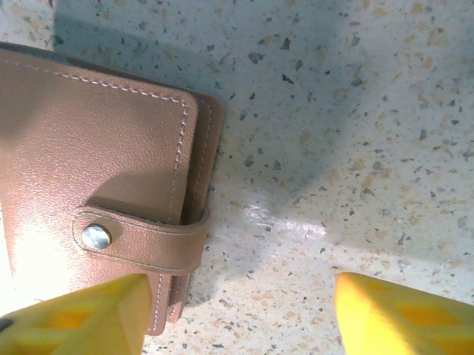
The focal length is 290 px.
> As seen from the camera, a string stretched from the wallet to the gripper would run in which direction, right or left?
right
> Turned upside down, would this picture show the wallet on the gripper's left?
no
